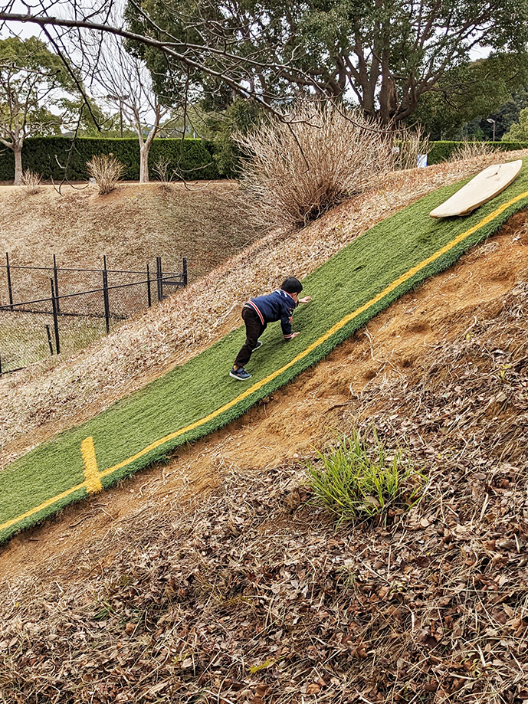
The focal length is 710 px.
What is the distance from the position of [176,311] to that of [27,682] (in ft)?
25.7

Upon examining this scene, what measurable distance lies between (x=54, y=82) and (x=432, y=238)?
450 cm

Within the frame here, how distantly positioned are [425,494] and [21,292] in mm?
18403

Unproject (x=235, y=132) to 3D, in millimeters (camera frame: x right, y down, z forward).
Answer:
(-722, -5540, 18183)

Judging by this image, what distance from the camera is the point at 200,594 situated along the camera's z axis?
12.7 feet

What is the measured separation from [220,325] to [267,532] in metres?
5.39

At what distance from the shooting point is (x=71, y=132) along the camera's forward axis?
3573mm

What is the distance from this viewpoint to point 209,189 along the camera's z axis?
82.9ft

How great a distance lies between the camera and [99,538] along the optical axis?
16.5 ft

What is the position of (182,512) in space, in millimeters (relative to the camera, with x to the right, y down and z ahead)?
(-554, 1099, 4764)

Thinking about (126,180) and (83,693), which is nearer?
(83,693)

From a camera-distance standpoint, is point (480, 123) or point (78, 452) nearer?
point (78, 452)

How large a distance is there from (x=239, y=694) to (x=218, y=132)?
19.4m

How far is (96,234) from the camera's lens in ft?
72.7

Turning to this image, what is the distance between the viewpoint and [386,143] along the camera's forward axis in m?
13.5

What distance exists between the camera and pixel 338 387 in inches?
216

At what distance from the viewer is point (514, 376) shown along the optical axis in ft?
14.0

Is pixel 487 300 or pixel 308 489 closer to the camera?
pixel 308 489

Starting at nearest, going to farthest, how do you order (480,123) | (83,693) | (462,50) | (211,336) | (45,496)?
(83,693) < (45,496) < (211,336) < (462,50) < (480,123)

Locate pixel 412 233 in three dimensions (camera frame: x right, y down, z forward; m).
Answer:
(1.59, -1.26, 7.66)

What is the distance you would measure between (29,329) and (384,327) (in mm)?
13397

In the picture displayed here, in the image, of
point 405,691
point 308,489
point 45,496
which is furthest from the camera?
point 45,496

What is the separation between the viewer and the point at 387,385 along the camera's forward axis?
4.98m
